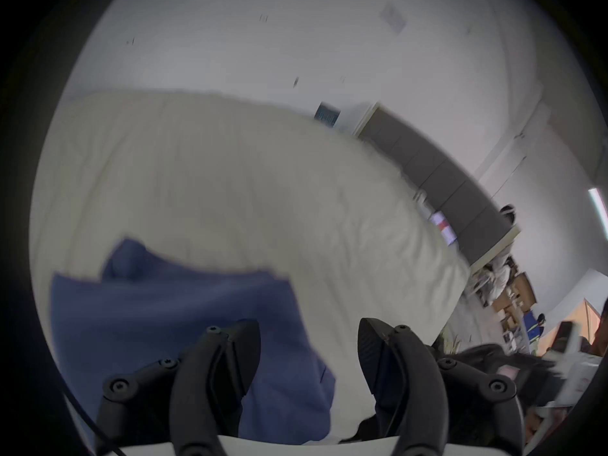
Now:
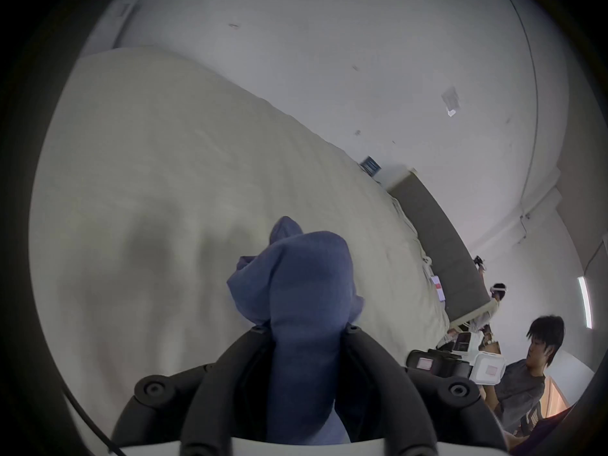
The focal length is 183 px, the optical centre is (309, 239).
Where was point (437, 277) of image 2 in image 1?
[439, 214]
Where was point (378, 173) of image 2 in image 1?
[339, 118]
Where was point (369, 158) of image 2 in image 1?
[322, 104]
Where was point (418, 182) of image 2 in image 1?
[388, 116]
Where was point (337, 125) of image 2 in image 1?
[269, 82]
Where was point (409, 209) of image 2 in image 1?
[385, 146]
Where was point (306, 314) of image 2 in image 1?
moved
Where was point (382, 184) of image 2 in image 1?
[346, 129]
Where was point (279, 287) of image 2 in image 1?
moved
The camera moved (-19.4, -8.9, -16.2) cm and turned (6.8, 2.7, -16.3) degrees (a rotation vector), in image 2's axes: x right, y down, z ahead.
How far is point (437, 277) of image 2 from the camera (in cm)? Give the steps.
Same point in image 1: (439, 214)
Lens distortion: too large to triangulate
Estimated depth ≈ 93.3 cm
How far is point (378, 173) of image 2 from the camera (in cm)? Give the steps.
Same point in image 1: (339, 118)
Lens distortion: too large to triangulate
Estimated depth ≈ 138.6 cm
